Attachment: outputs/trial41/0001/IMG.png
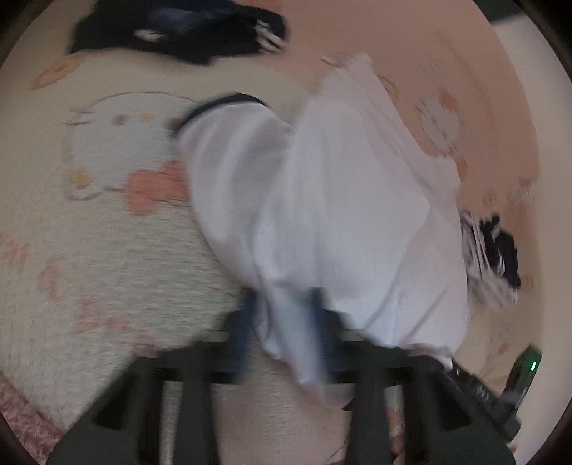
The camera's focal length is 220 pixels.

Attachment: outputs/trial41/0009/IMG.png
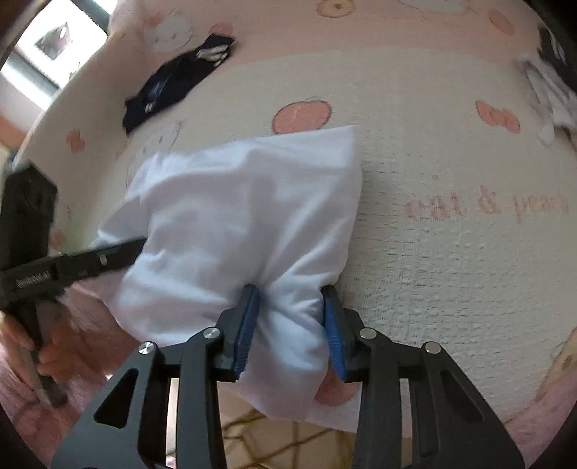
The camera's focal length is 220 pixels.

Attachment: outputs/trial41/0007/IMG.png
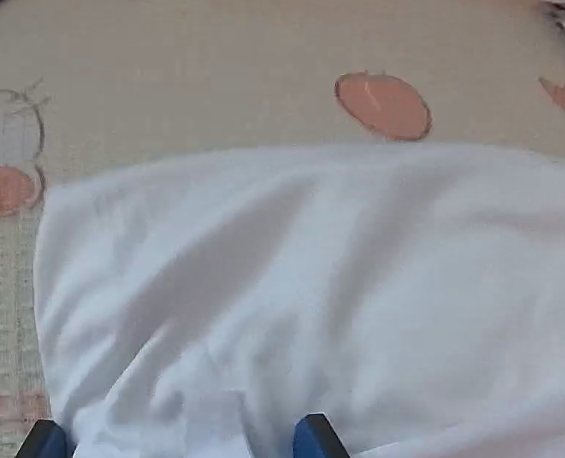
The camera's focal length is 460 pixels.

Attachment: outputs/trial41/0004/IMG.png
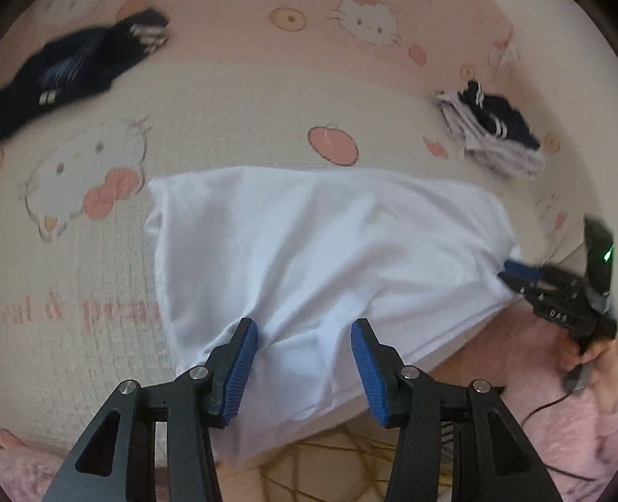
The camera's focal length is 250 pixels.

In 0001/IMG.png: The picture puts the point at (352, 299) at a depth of 145 mm.
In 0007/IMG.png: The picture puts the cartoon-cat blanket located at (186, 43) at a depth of 244 mm.
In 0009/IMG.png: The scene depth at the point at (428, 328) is 124 mm.
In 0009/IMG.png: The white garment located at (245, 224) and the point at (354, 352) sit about 85 mm from each other.
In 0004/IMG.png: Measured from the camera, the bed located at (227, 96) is 213 mm away.
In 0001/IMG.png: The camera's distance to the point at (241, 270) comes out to 119 mm.
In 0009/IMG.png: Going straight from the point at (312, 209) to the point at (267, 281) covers 46 mm.
